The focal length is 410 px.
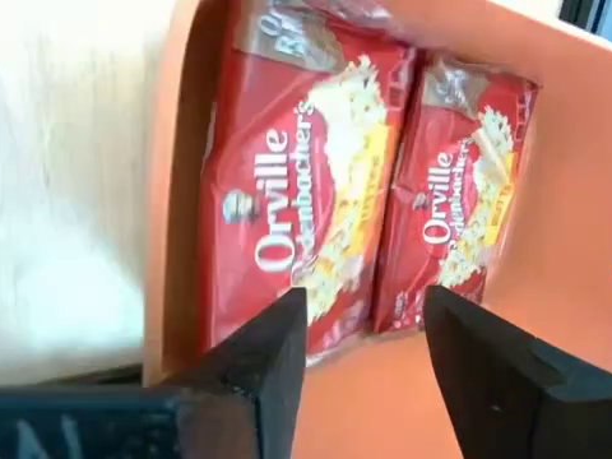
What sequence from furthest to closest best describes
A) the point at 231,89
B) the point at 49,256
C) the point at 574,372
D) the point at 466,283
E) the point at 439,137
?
the point at 466,283
the point at 439,137
the point at 49,256
the point at 231,89
the point at 574,372

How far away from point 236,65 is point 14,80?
74 mm

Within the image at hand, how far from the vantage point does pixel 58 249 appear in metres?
0.164

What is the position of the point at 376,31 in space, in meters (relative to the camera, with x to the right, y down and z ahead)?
(0.029, -0.080, 0.167)

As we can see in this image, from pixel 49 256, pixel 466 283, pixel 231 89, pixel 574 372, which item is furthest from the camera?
pixel 466 283

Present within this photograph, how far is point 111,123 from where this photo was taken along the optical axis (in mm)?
160

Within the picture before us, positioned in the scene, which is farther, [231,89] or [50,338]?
[50,338]

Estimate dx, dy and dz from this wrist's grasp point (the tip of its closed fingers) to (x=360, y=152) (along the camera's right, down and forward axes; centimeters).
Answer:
(0.8, -5.4, 7.5)

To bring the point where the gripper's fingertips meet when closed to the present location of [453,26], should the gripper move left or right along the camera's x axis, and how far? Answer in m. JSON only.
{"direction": "right", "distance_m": 0.043}

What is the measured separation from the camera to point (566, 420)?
0.051m

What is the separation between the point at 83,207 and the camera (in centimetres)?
16.4

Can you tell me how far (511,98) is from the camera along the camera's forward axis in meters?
0.230

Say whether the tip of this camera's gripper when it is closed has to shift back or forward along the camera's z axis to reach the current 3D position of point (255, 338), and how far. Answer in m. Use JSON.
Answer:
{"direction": "back", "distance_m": 0.034}

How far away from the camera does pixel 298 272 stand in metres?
0.179

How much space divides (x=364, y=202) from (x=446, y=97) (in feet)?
0.224

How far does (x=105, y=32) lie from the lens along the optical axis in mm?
150

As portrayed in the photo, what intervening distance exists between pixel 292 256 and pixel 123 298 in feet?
0.248

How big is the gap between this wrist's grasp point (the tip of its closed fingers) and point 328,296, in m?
0.092

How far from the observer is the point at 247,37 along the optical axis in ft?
0.451

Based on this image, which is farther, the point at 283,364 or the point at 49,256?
the point at 49,256

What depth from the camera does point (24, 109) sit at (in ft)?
0.478

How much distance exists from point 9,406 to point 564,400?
0.203 feet

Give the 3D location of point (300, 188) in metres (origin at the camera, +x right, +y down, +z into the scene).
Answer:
(-0.002, -0.016, 0.166)

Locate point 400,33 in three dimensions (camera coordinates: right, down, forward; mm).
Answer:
(40, -82, 173)

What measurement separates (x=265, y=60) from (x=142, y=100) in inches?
2.11

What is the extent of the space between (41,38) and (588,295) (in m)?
0.301

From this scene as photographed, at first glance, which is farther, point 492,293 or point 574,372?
point 492,293
